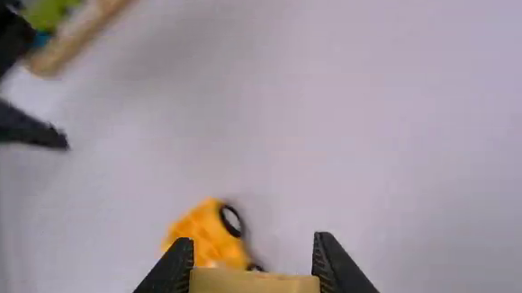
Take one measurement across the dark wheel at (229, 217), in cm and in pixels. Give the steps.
Real size: about 2.7 cm
Opposite edges: (223, 206), (241, 237)
Size in the image = sqrt((241 - 223)^2 + (237 - 206)^2) = 36 px
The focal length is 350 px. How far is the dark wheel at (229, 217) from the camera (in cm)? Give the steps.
Distance = focal length * real size / size in the image = 350 * 2.7 / 36 = 26.3 cm
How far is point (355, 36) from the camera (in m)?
0.275
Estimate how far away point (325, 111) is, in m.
0.269
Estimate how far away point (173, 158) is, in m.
0.321
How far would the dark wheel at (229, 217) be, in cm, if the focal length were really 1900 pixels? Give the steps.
Distance = focal length * real size / size in the image = 1900 * 2.7 / 36 = 142.5 cm
